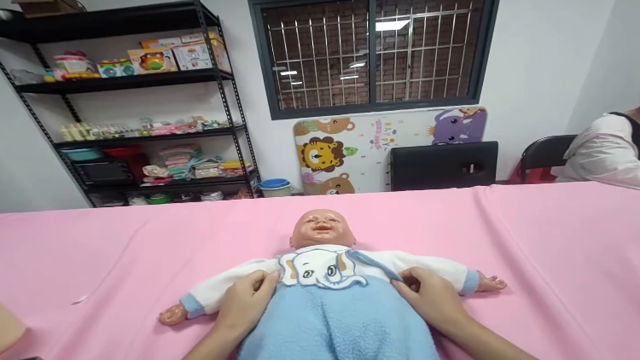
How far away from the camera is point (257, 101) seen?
88.03 inches

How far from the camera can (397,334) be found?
23.6cm

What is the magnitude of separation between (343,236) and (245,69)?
2198 millimetres

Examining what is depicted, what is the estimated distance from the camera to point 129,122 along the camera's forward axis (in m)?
2.33

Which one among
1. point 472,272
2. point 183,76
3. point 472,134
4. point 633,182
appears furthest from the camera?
point 472,134

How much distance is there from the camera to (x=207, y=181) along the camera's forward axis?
240.9 centimetres

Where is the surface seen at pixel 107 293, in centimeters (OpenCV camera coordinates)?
(-37.4, 26.4, 44.0)

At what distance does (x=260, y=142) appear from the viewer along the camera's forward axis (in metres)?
2.32

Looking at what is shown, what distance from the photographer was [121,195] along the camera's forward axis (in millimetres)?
2497

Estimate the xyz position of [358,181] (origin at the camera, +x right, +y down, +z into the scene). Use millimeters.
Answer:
(345, 26, 2442)

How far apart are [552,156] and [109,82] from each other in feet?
9.51

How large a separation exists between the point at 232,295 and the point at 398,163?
2.12m

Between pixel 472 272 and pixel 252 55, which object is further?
pixel 252 55

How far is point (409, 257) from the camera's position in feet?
1.33

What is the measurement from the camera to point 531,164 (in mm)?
1344

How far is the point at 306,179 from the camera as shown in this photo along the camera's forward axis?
2.41 metres

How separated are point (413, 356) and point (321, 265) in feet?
0.54

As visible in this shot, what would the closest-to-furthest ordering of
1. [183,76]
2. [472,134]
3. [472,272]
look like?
[472,272] → [183,76] → [472,134]

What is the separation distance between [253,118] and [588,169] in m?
2.03

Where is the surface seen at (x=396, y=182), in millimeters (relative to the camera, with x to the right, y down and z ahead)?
(670, 34, 2408)

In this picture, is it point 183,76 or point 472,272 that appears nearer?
point 472,272

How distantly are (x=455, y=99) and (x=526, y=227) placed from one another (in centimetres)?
228.2
